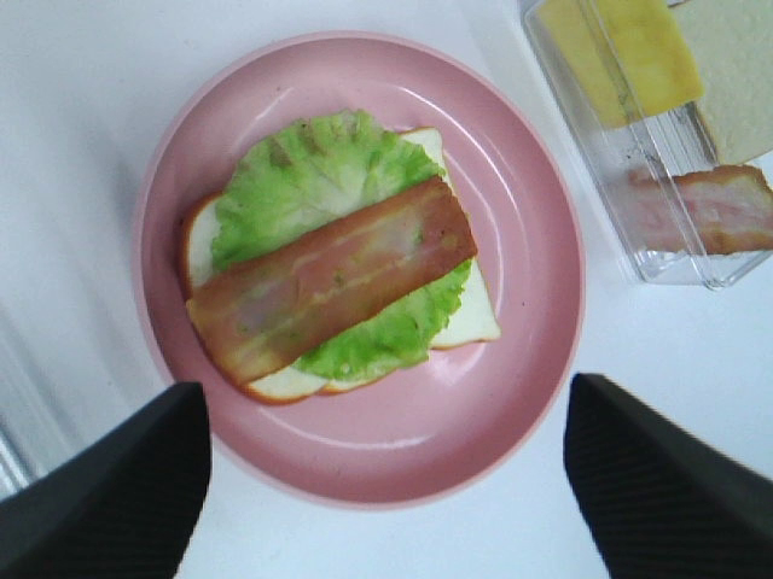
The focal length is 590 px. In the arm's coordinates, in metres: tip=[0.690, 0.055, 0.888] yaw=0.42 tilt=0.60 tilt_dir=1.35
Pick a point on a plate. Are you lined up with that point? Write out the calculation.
Plate: at (414, 434)
Spot straight below the gripper: (258, 372)
Gap right in the picture: about 0.079 m
Gap up in the picture: about -0.032 m
Picture right, in the arm's axes = (cos(yaw), sin(yaw)) = (cos(0.42), sin(0.42)) = (0.913, 0.408)
Picture up, in the arm's axes = (-sin(yaw), cos(yaw)) = (-0.408, 0.913)
Move = gap right * picture right + gap up * picture up = 0.079 * (0.913, 0.408) + (-0.032) * (-0.408, 0.913) = (0.085, 0.003) m
Goal = tip + move = (0.690, 0.055) + (0.085, 0.003) = (0.775, 0.058) m
Distance to move = sqrt(0.085^2 + 0.003^2) = 0.085 m
Lined up (within 0.02 m)? 0.085 >= 0.02, so no
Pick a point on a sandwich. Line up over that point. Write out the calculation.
Sandwich: at (329, 268)
Spot straight below the gripper: (258, 372)
Gap right in the picture: about 0.026 m
Gap up in the picture: about 0.042 m
Picture right, in the arm's axes = (cos(yaw), sin(yaw)) = (cos(0.42), sin(0.42)) = (0.913, 0.408)
Picture up, in the arm's axes = (-sin(yaw), cos(yaw)) = (-0.408, 0.913)
Move = gap right * picture right + gap up * picture up = 0.026 * (0.913, 0.408) + 0.042 * (-0.408, 0.913) = (0.007, 0.049) m
Goal = tip + move = (0.690, 0.055) + (0.007, 0.049) = (0.697, 0.104) m
Distance to move = sqrt(0.007^2 + 0.049^2) = 0.049 m
Lined up before the move (within 0.02 m)? 0.049 >= 0.02, so no
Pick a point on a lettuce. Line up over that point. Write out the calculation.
Lettuce: at (331, 165)
Spot straight below the gripper: (258, 372)
Gap right in the picture: about 0.029 m
Gap up in the picture: about 0.087 m
Picture right, in the arm's axes = (cos(yaw), sin(yaw)) = (cos(0.42), sin(0.42)) = (0.913, 0.408)
Picture up, in the arm's axes = (-sin(yaw), cos(yaw)) = (-0.408, 0.913)
Move = gap right * picture right + gap up * picture up = 0.029 * (0.913, 0.408) + 0.087 * (-0.408, 0.913) = (-0.009, 0.091) m
Goal = tip + move = (0.690, 0.055) + (-0.009, 0.091) = (0.681, 0.146) m
Distance to move = sqrt((-0.009)^2 + 0.091^2) = 0.091 m
Lined up before the move (within 0.02 m)? 0.091 >= 0.02, so no
